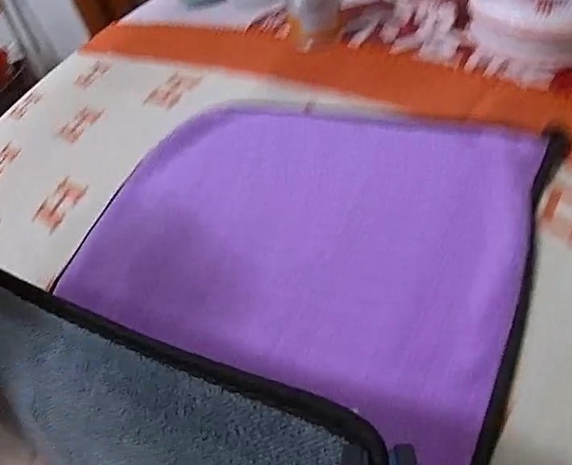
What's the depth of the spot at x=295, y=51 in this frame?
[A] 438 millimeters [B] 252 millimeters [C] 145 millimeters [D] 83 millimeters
A
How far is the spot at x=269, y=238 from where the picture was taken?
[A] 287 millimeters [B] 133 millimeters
A
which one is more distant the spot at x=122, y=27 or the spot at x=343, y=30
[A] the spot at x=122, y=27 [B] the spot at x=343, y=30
A
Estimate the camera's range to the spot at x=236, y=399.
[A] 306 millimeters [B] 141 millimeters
B
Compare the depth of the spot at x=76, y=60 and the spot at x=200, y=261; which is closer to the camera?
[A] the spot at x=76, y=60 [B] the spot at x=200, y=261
B
